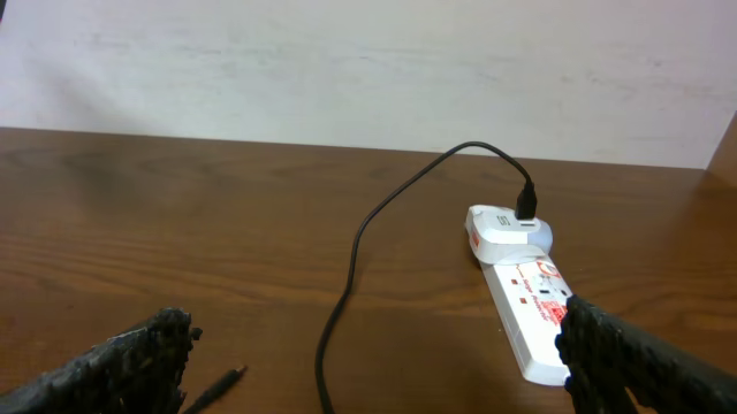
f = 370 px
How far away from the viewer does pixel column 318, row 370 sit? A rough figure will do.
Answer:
261mm, roughly.
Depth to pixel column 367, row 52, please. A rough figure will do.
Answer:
Close to 546mm.
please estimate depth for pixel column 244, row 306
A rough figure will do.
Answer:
The depth is 310mm.
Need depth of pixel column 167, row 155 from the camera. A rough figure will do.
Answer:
The depth is 545mm.
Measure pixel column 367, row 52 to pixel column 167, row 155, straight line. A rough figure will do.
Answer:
Roughly 331mm in a straight line.
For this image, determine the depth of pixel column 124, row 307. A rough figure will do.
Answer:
That's 301mm.
